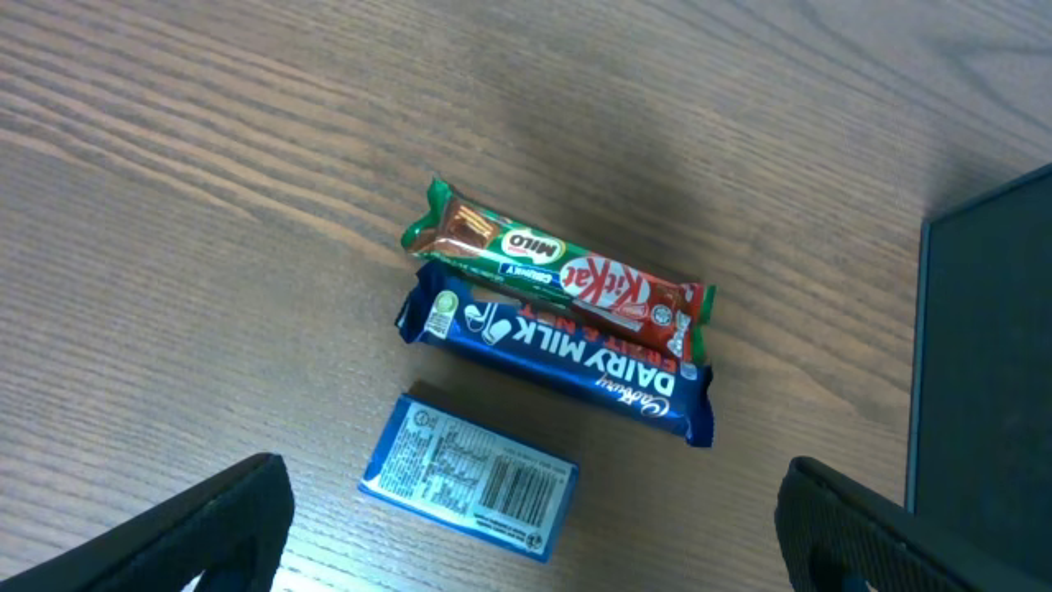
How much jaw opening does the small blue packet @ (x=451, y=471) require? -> Approx. 4 cm
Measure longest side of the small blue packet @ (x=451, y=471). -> Approx. 7 cm
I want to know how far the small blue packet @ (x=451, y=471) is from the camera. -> Approx. 20 cm
